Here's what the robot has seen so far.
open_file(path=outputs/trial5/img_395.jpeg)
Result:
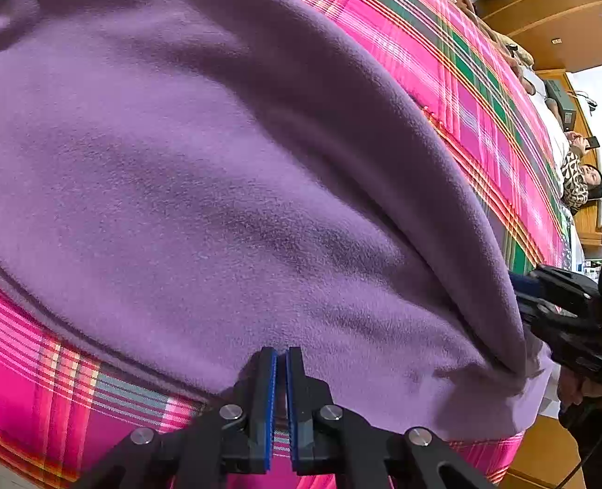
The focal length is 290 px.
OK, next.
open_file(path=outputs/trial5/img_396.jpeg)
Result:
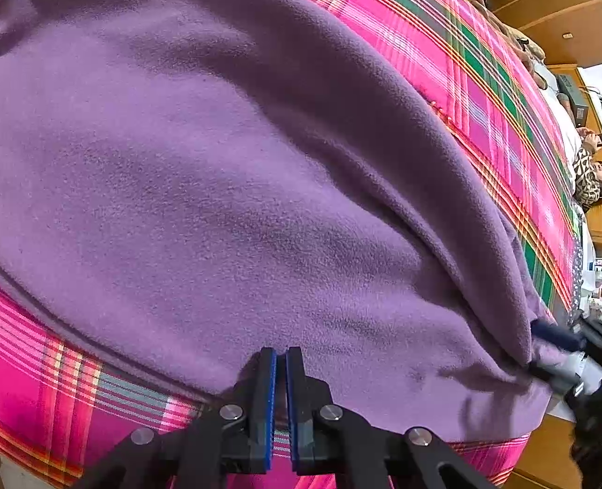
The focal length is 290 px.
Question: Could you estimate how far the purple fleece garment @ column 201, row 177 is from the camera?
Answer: 106 mm

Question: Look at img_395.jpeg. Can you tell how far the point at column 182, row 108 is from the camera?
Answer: 108 mm

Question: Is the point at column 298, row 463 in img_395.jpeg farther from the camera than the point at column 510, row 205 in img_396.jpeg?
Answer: no

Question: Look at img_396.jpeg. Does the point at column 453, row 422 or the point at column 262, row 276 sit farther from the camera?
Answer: the point at column 453, row 422

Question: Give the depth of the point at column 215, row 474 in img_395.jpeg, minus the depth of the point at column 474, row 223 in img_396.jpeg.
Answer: -97 mm

